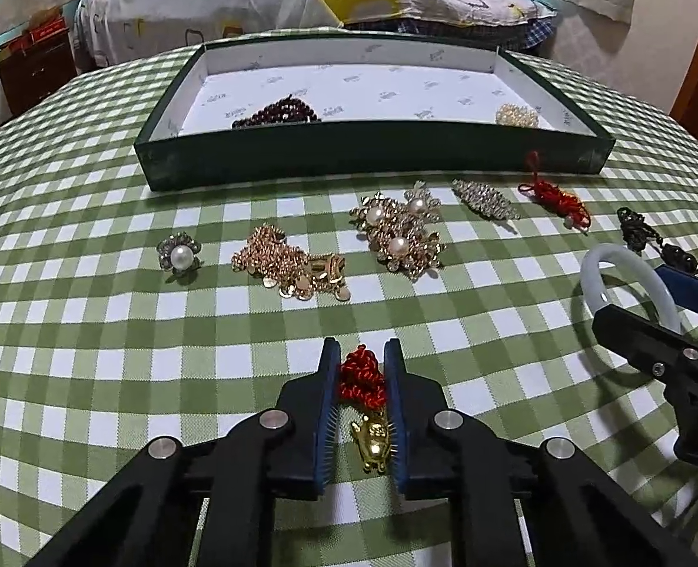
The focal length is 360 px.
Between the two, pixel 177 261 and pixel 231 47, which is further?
pixel 231 47

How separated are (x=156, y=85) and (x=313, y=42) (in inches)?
6.88

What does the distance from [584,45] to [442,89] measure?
1.597 m

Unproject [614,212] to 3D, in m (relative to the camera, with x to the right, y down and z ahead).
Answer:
(0.190, -0.048, 0.205)

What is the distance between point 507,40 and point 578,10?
61.6cm

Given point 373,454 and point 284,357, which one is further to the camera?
point 284,357

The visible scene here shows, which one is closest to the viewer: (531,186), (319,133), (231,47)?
(319,133)

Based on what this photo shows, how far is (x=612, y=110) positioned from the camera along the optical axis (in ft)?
1.160

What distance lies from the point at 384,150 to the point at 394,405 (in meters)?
0.156

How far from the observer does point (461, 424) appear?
74 millimetres

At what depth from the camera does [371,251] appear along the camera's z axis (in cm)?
17.1

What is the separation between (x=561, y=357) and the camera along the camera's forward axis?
0.452 feet

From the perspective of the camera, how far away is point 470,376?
0.133m

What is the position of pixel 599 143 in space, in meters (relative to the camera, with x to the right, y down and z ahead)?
(0.180, -0.098, 0.201)

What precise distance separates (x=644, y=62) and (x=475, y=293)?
5.898ft

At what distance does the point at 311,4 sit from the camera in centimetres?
45.4

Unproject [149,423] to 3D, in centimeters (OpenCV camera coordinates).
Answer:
(-7.5, 5.3, 11.5)

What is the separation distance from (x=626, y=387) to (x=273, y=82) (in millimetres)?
347

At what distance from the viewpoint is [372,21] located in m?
0.548

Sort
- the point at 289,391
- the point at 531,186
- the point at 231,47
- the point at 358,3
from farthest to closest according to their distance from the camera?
1. the point at 358,3
2. the point at 231,47
3. the point at 531,186
4. the point at 289,391

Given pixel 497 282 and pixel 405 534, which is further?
pixel 497 282

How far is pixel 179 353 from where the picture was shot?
0.438 feet

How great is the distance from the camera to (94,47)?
47.32 inches
